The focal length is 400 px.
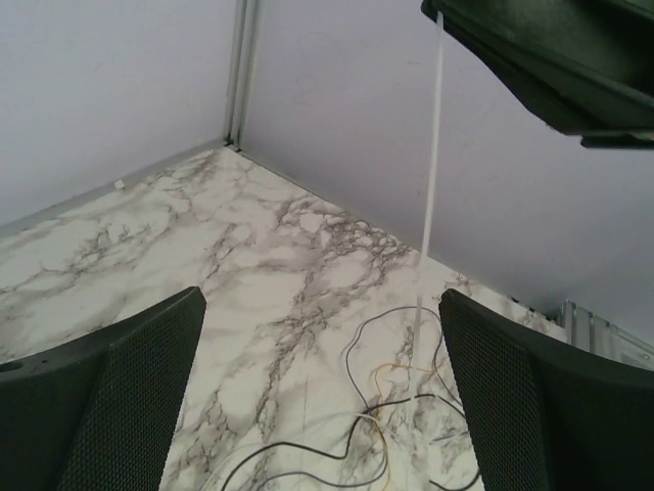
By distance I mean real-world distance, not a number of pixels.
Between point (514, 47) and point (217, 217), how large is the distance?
0.56 meters

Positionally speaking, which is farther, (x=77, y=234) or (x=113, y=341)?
(x=77, y=234)

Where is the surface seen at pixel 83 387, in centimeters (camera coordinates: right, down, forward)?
(-4.8, 2.7, 7.8)

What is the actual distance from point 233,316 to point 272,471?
0.19 m

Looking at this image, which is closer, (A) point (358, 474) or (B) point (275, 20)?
(A) point (358, 474)

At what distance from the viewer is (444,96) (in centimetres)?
64.1

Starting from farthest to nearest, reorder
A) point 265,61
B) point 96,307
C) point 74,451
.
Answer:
point 265,61, point 96,307, point 74,451

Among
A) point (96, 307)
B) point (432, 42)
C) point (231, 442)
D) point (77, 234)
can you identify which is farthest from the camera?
point (432, 42)

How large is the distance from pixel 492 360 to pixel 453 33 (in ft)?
0.33

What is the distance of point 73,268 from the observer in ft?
1.61

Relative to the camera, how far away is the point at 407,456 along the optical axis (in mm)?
418

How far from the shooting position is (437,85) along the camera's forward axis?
2.082 feet

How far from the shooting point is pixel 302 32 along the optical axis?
2.299ft

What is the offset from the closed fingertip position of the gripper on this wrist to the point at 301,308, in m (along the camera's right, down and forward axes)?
(-0.027, 0.064, 0.386)

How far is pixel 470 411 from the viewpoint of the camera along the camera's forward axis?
0.12 meters

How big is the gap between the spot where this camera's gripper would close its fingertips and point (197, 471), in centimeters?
30.0

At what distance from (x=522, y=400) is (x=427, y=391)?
0.43 meters

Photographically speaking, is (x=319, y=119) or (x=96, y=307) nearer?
(x=96, y=307)

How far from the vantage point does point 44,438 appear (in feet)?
0.22

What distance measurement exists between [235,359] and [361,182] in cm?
45.3

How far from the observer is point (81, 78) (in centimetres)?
53.3

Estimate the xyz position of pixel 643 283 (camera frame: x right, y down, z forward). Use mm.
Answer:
(504, 59, 630)

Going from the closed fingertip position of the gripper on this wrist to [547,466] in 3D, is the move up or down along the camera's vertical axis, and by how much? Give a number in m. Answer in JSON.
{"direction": "down", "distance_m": 0.027}

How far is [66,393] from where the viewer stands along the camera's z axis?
73mm

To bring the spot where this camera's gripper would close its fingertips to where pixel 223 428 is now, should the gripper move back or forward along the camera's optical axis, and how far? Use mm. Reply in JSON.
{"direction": "forward", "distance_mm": 243}

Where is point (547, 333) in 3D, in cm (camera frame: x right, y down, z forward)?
(34.4, 13.6, 61.9)

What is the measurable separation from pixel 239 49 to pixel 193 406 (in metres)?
0.64
